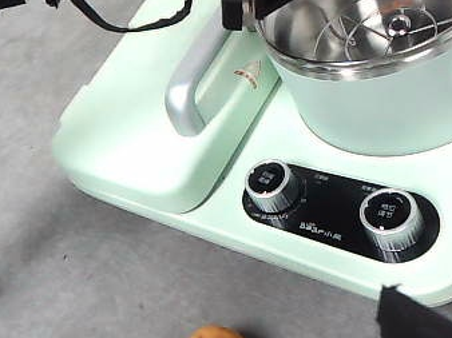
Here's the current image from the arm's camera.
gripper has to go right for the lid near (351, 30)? yep
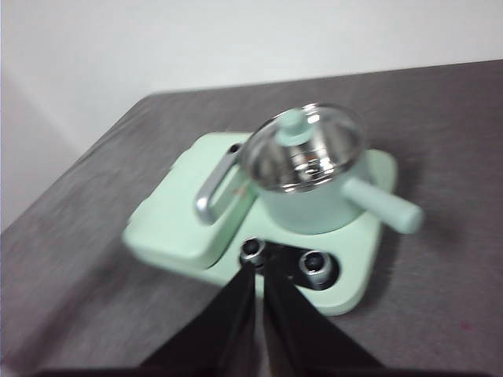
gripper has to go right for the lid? yep
